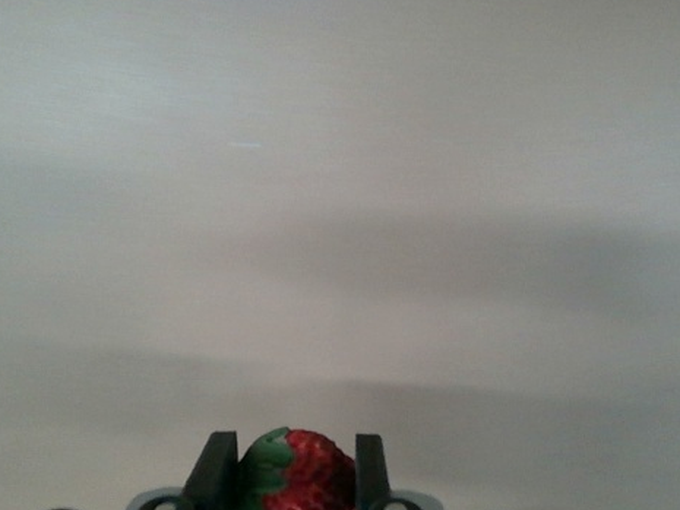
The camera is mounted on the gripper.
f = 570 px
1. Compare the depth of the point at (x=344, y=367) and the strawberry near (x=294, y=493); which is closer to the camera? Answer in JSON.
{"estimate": "strawberry near (x=294, y=493)"}
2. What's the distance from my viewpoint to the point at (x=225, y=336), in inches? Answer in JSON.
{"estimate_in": 8.9}
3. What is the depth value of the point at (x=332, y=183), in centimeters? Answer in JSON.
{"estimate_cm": 21.5}
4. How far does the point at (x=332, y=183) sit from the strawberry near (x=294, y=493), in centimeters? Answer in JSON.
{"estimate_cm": 11.5}
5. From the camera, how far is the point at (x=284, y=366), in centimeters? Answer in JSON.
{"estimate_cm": 22.7}
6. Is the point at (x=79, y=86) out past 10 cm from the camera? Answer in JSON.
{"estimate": true}
